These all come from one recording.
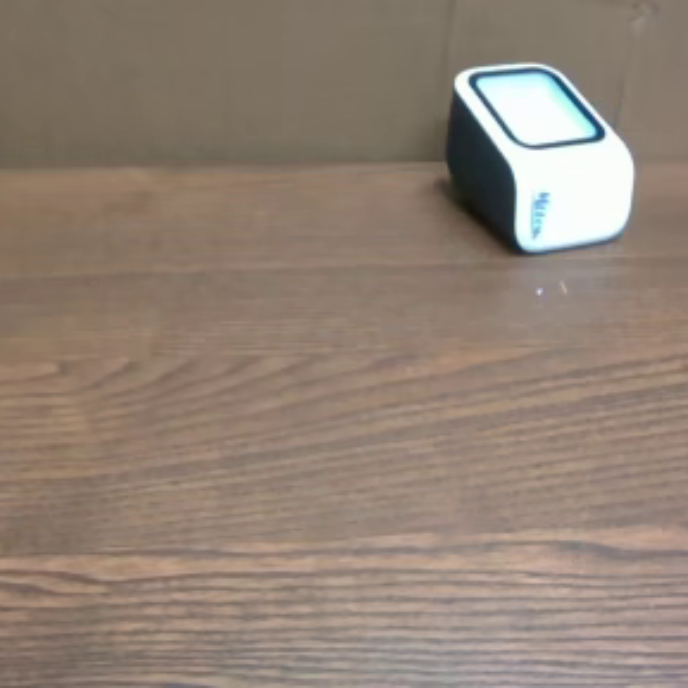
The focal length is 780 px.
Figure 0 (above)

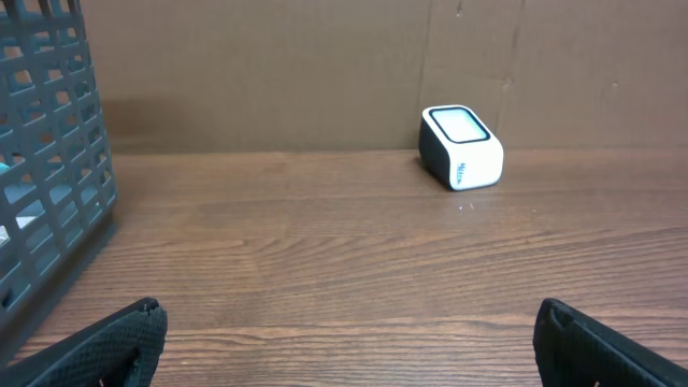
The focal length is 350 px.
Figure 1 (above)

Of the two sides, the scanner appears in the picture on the right.
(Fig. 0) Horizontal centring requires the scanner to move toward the left.
